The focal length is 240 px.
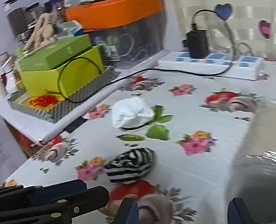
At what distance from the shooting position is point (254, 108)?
378 mm

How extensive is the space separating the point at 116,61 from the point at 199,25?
0.26 m

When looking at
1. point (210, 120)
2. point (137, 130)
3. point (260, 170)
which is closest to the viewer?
point (260, 170)

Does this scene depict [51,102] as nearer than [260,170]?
No

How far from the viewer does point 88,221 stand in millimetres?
279

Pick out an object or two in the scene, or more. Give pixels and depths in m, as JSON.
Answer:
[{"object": "black-and-white striped sock ball", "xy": [130, 164], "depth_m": 0.307}, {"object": "white sock ball", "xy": [130, 113], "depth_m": 0.390}]

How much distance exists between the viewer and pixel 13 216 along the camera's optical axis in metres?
0.14

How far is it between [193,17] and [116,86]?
0.29 metres

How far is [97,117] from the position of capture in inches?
19.56

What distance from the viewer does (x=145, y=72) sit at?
0.63m

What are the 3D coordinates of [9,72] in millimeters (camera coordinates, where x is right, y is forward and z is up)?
(-494, 821, 163)

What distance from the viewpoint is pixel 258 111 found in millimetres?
283

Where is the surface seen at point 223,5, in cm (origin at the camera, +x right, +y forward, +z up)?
(20.0, 53.8, 27.5)

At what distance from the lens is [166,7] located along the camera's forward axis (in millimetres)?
690

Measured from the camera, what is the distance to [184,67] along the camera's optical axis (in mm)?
566

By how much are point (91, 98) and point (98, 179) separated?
0.961ft

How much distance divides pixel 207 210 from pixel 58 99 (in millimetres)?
500

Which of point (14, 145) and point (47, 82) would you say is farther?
point (14, 145)
